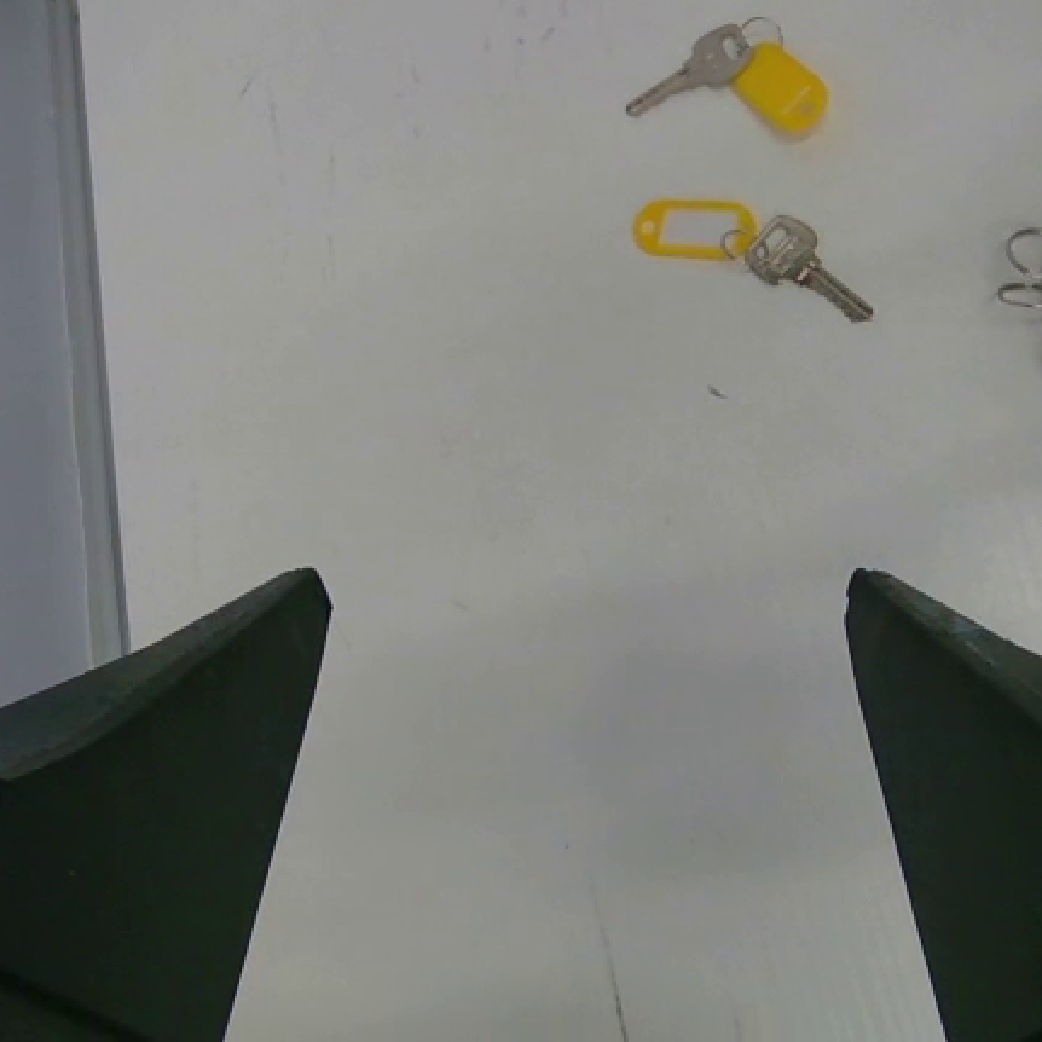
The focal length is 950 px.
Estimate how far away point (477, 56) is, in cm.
41.4
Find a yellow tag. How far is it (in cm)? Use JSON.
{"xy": [789, 97], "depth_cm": 35.0}
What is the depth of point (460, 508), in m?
0.384
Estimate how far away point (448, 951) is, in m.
0.359
